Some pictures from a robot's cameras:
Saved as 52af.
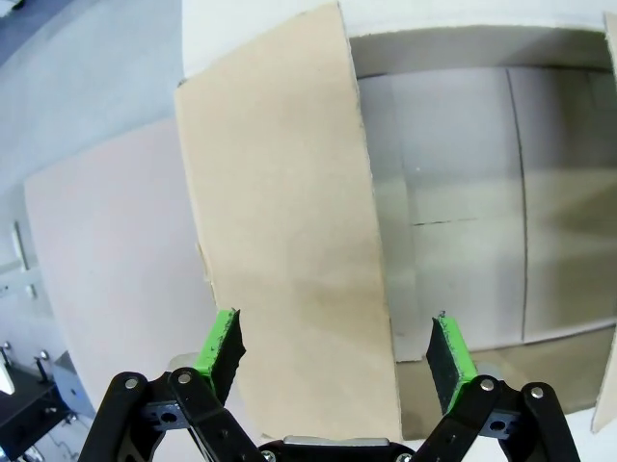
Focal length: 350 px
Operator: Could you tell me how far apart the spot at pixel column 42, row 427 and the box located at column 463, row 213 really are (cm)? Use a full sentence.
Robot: Measured point to point, the spot at pixel column 42, row 427 and the box located at column 463, row 213 are 243.9 centimeters apart.
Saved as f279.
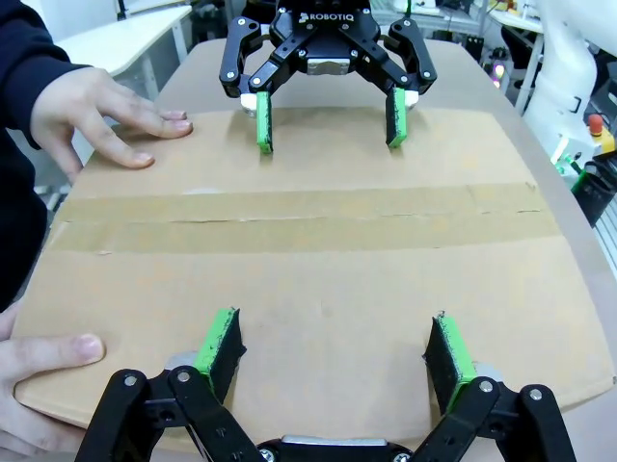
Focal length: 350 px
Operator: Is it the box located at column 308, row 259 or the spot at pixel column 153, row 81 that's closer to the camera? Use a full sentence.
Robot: Between the box located at column 308, row 259 and the spot at pixel column 153, row 81, the one closer to the camera is the box located at column 308, row 259.
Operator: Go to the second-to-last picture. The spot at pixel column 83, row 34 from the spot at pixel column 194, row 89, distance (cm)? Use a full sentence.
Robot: Measured point to point, the spot at pixel column 83, row 34 and the spot at pixel column 194, row 89 are 169.1 centimeters apart.
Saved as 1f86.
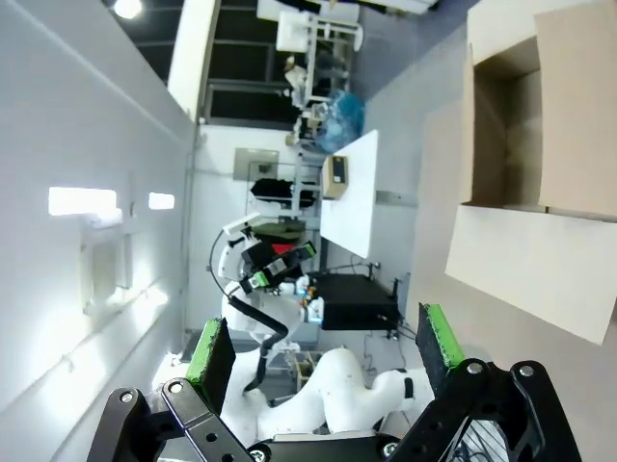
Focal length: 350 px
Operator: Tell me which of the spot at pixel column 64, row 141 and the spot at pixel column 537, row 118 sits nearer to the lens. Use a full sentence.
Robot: In the comparison between the spot at pixel column 64, row 141 and the spot at pixel column 537, row 118, the closer to the camera is the spot at pixel column 537, row 118.
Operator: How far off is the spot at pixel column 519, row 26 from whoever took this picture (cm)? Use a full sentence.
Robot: In camera coordinates, the spot at pixel column 519, row 26 has a depth of 37.9 centimeters.
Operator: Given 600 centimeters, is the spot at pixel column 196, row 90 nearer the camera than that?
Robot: Yes.
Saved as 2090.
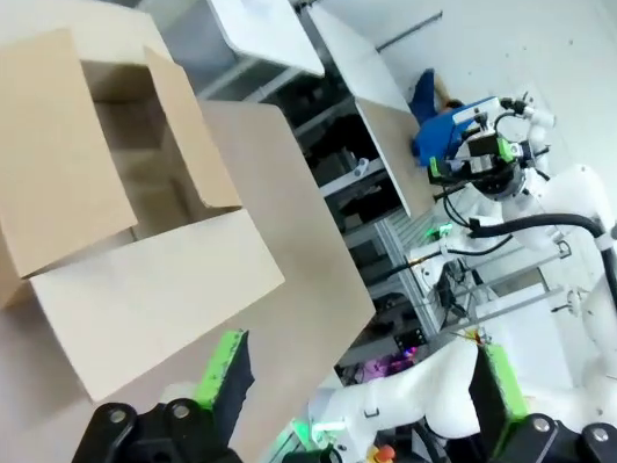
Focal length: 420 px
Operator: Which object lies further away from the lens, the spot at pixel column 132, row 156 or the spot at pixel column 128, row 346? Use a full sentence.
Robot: In this photo, of the spot at pixel column 132, row 156 and the spot at pixel column 128, row 346, the more distant one is the spot at pixel column 132, row 156.
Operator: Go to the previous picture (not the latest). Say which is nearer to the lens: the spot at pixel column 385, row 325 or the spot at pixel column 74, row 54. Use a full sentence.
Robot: Looking at the spot at pixel column 385, row 325 and the spot at pixel column 74, row 54, what sits nearer the lens is the spot at pixel column 74, row 54.
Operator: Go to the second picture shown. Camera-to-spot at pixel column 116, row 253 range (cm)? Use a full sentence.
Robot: The camera sees the spot at pixel column 116, row 253 at a depth of 18.8 centimeters.
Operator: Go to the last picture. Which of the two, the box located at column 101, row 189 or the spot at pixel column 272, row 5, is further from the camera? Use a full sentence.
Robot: Out of the box located at column 101, row 189 and the spot at pixel column 272, row 5, the one further from the camera is the spot at pixel column 272, row 5.
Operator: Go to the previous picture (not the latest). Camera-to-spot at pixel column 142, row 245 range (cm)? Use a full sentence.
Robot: The spot at pixel column 142, row 245 lies at roughly 303.1 centimeters from the camera.
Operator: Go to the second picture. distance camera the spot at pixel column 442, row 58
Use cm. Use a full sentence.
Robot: The spot at pixel column 442, row 58 sits 58.8 centimeters from the camera.
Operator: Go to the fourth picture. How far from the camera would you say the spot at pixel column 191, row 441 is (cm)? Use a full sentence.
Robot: The z-distance from the camera to the spot at pixel column 191, row 441 is 8.7 centimeters.
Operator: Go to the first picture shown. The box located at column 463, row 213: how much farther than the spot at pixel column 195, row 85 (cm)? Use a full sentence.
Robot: Along the optical axis, the box located at column 463, row 213 is offset behind the spot at pixel column 195, row 85 by 8.7 centimeters.
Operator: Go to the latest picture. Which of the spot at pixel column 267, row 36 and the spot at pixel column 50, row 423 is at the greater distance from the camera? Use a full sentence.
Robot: When the spot at pixel column 267, row 36 and the spot at pixel column 50, row 423 are compared by camera distance, the farther is the spot at pixel column 267, row 36.
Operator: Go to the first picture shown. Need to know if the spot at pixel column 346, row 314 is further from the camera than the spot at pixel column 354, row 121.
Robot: Yes.
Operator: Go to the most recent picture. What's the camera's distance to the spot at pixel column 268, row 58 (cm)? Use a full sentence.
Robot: From the lens, the spot at pixel column 268, row 58 is about 114.4 centimeters away.
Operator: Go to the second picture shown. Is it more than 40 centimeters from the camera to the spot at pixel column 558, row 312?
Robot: No.
